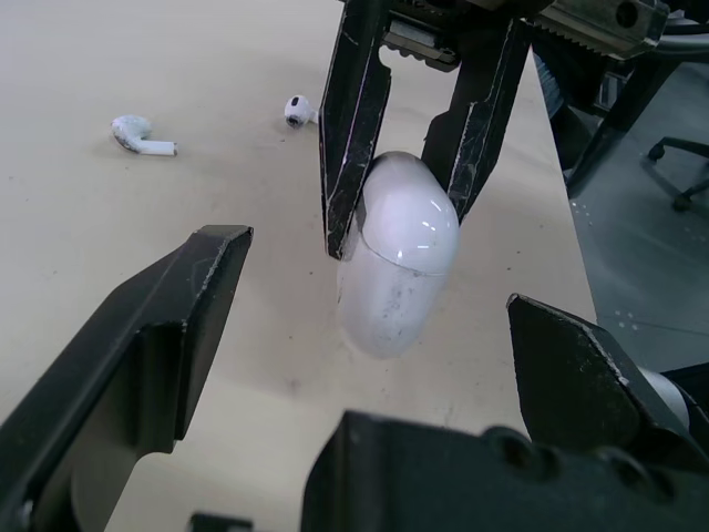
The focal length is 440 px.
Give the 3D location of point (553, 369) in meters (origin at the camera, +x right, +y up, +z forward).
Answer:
(0.040, -0.021, 0.088)

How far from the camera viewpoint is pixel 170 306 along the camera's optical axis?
0.065 m

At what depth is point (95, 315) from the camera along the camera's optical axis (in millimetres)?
64

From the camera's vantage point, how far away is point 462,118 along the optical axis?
4.41 inches

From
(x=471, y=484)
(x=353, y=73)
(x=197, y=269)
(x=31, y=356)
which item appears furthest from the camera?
(x=31, y=356)

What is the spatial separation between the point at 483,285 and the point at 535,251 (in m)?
0.035

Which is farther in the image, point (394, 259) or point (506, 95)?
point (506, 95)

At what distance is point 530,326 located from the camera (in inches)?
3.84

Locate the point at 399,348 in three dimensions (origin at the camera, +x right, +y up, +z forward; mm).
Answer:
(9, -17, 89)

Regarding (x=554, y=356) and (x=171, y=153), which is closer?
(x=554, y=356)

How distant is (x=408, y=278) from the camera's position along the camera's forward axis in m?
0.079

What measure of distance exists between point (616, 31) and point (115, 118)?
0.234 meters

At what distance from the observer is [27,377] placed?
5.42 inches

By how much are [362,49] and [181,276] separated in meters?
0.069

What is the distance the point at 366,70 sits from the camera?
0.101m

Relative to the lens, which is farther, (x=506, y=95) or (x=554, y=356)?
(x=506, y=95)

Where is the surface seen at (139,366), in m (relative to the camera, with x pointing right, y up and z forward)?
(-0.030, -0.014, 0.061)

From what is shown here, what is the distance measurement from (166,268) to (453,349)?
0.353 ft

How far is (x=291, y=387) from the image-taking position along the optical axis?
0.142 meters

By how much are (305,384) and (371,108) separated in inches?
3.49

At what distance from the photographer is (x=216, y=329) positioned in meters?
0.079

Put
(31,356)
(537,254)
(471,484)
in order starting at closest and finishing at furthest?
(471,484)
(31,356)
(537,254)

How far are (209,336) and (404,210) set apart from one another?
1.65 inches
